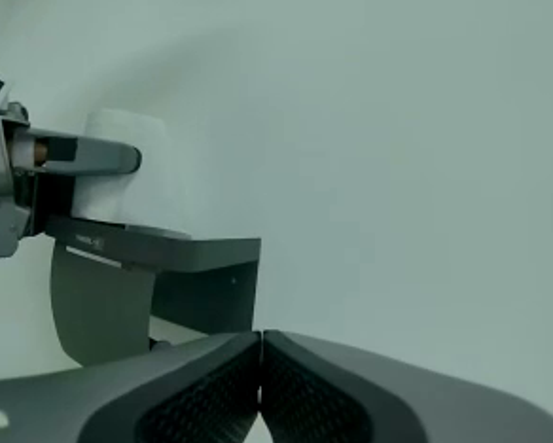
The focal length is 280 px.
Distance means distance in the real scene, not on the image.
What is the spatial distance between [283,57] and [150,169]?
0.180 metres

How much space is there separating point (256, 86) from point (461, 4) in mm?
236

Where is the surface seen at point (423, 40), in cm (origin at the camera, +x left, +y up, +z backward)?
(-14.6, 17.5, -23.2)

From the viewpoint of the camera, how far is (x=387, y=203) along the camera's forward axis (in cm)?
24.4

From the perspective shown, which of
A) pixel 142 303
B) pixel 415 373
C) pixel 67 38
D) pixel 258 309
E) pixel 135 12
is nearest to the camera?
pixel 415 373

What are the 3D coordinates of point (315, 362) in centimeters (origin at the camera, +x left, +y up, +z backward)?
(-1.2, -4.4, -8.4)

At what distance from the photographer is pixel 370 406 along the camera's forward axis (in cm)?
6.3

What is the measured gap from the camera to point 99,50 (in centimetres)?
38.1

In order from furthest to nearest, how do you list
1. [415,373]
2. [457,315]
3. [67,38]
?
[67,38] → [457,315] → [415,373]

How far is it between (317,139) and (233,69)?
13.1cm

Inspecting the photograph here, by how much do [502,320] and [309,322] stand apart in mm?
175

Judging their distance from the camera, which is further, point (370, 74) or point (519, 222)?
point (370, 74)

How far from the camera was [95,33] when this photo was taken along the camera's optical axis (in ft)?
1.286

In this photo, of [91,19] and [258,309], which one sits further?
[91,19]

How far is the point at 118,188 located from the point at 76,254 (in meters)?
0.071

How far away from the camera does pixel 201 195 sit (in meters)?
0.303

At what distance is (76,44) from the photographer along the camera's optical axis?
0.411 meters

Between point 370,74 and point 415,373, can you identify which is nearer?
point 415,373

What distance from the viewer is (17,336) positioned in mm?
452

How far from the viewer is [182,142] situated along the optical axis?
0.312 m

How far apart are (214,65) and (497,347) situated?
0.409 metres

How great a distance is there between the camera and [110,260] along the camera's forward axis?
204 mm

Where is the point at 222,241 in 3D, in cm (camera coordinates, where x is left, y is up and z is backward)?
(4.1, -1.5, -21.5)
